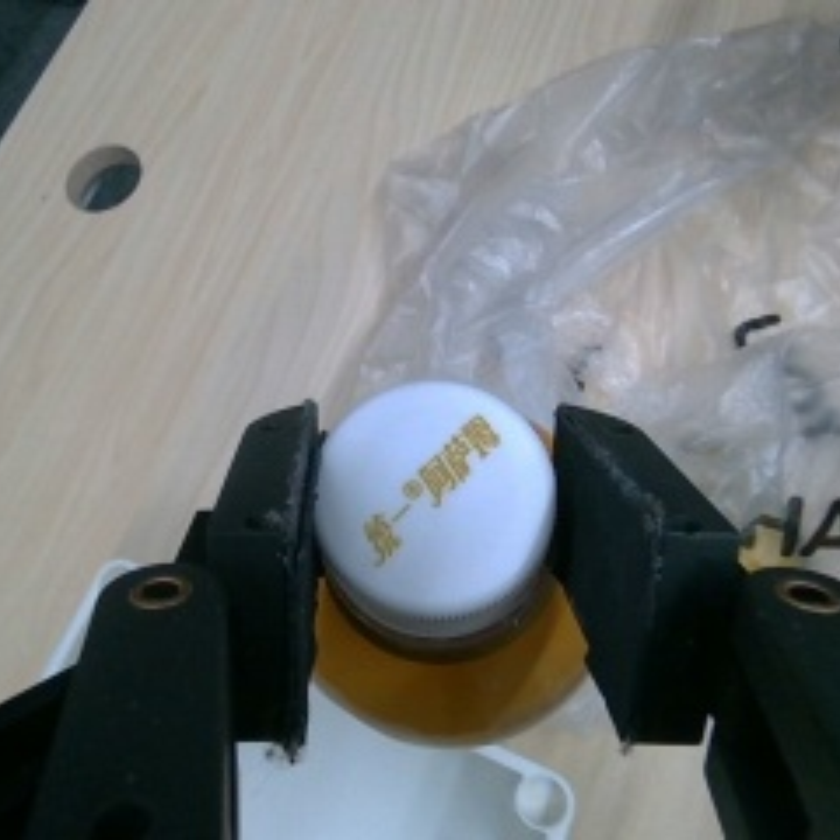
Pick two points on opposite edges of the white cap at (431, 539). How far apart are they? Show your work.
Physical size ≈ 3.1 cm
Endpoints: (422, 634), (447, 383)
Size in the image = √((447 - 422)² + (634 - 383)²) = 252 px
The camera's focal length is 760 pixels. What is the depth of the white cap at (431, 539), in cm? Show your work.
Distance = focal length × physical size / size in the image = 760 × 3.1 / 252 = 9.3 cm
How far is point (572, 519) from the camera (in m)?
0.096
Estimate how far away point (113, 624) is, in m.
0.066
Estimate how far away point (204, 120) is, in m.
0.472
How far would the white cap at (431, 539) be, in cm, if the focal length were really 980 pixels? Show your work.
Distance = focal length × physical size / size in the image = 980 × 3.1 / 252 = 12.1 cm
